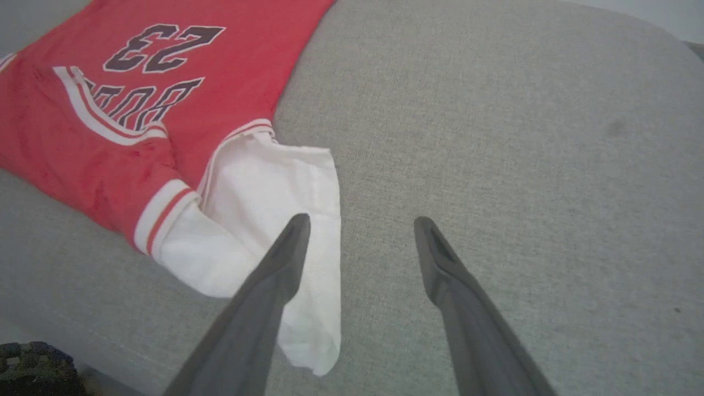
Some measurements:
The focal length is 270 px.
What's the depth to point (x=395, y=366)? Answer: Roughly 13.6 cm.
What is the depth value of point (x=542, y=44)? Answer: Roughly 22.5 cm.
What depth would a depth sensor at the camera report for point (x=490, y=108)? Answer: Roughly 20.0 cm.
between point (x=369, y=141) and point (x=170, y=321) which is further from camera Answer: Point (x=369, y=141).
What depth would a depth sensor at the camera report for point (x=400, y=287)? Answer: Roughly 15.0 cm.
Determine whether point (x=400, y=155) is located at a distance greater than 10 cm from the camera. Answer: Yes.
